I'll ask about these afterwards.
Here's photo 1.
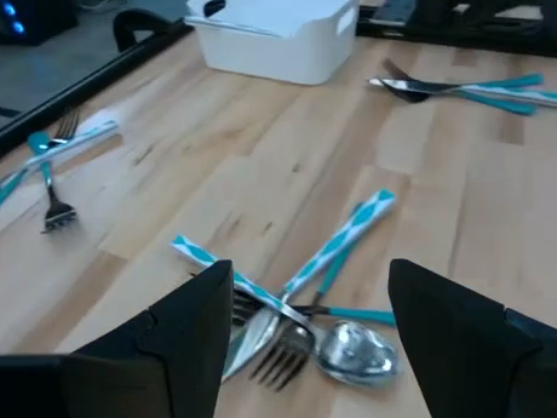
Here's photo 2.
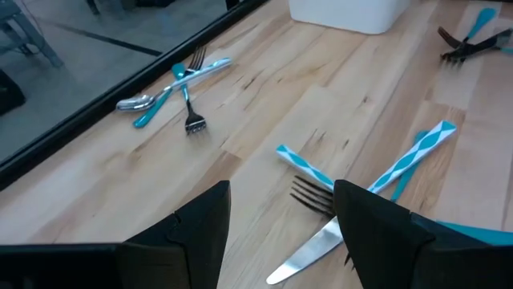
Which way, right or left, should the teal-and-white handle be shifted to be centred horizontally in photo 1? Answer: Left.
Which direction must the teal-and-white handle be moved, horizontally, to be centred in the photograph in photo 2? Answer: Left.
